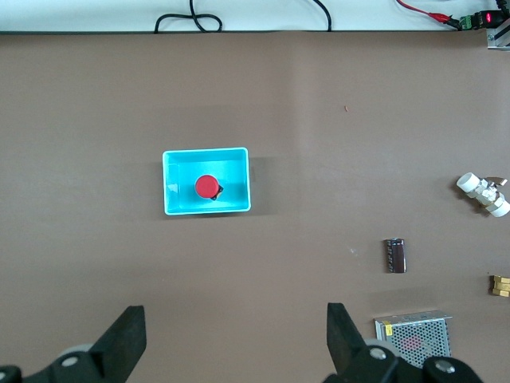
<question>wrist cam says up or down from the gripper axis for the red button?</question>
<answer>up</answer>
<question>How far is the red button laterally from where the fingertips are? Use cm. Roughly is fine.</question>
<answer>8 to the left</answer>
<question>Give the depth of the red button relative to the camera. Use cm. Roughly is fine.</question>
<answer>51</answer>
